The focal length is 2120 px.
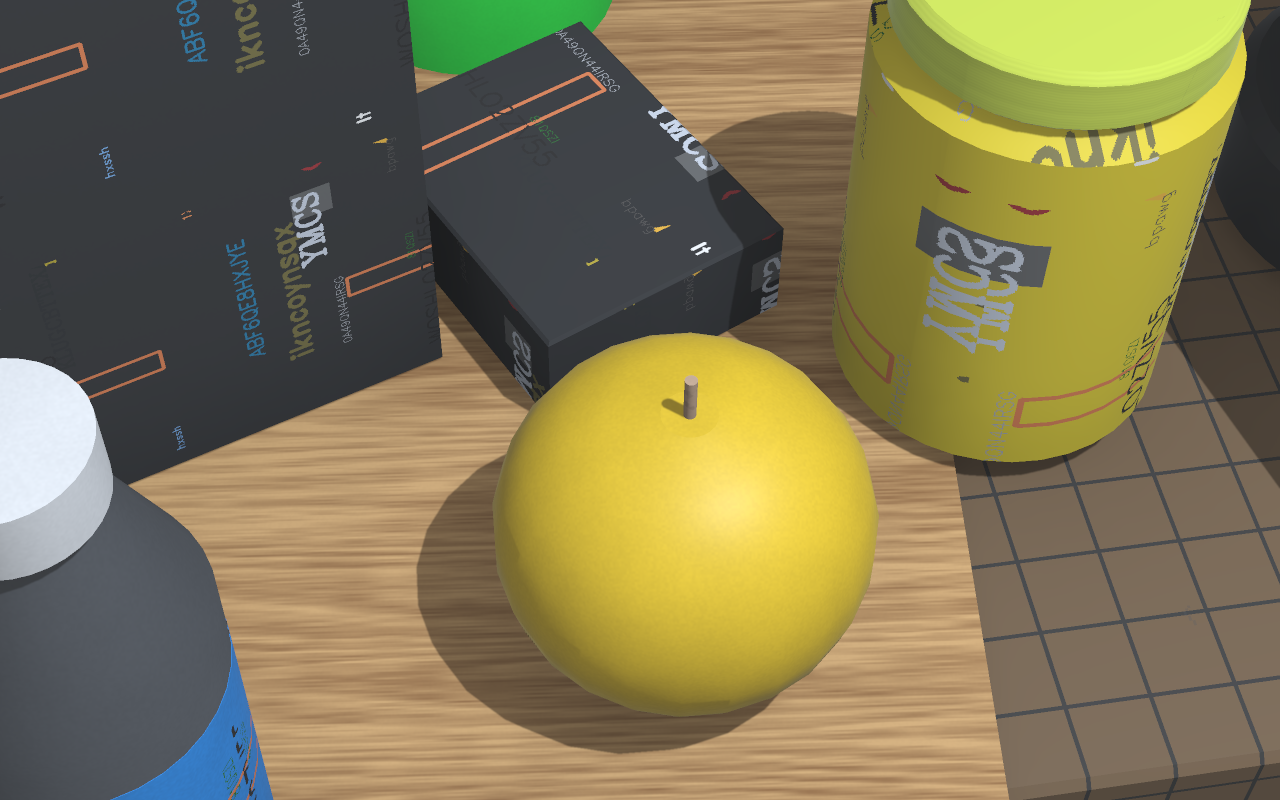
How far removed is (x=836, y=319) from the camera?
49.4 cm

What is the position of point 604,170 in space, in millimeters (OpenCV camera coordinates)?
(-8, -54, 504)

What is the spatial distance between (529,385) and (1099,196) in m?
0.14

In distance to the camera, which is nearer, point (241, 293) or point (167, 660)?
point (167, 660)

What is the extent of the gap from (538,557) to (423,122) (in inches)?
5.86

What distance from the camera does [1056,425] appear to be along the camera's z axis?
0.47 meters

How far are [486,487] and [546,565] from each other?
0.08m

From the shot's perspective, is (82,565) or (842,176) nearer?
(82,565)

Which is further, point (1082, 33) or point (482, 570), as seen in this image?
point (482, 570)

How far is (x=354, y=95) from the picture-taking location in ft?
1.41

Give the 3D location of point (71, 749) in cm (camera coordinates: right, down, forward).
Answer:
(-8.5, 5.2, 31.8)

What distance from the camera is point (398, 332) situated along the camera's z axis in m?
0.49

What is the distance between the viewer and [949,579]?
467 millimetres

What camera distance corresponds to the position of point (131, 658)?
12.48 inches

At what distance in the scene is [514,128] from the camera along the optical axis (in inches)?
20.18

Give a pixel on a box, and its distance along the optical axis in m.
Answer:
(583, 211), 0.496 m

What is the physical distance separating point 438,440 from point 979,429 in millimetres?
123

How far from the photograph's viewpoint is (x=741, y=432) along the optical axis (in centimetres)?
40.2
